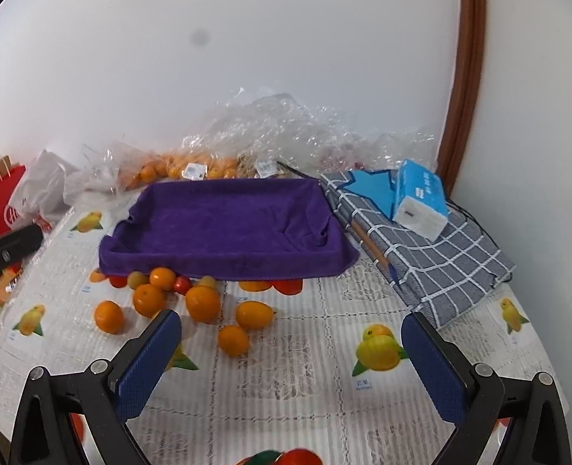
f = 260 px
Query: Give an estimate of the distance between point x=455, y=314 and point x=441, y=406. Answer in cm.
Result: Point x=455, y=314 and point x=441, y=406 are 25.9 cm apart.
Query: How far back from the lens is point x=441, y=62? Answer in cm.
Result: Measured from the camera, point x=441, y=62 is 47.4 cm away.
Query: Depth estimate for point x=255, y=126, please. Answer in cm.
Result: Relative to the camera, point x=255, y=126 sits at a depth of 55.4 cm.
